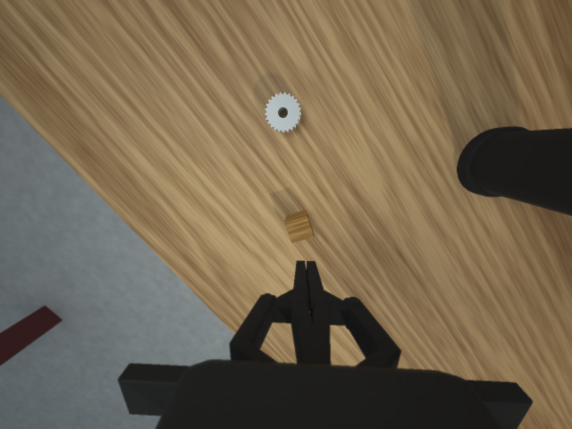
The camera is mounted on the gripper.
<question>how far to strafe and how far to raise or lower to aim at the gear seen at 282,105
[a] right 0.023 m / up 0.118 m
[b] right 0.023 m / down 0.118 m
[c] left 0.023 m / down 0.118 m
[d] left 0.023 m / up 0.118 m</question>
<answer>[d] left 0.023 m / up 0.118 m</answer>
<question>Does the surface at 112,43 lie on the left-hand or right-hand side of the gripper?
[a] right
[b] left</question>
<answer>[b] left</answer>
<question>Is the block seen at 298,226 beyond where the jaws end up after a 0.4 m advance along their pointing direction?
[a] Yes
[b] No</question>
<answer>[b] No</answer>
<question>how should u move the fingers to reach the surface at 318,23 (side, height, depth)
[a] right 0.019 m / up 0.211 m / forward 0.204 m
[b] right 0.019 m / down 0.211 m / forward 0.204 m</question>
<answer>[a] right 0.019 m / up 0.211 m / forward 0.204 m</answer>
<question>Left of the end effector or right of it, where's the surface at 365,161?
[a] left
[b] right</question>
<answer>[b] right</answer>
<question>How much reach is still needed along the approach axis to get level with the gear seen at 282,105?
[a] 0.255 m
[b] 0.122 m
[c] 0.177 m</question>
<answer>[c] 0.177 m</answer>
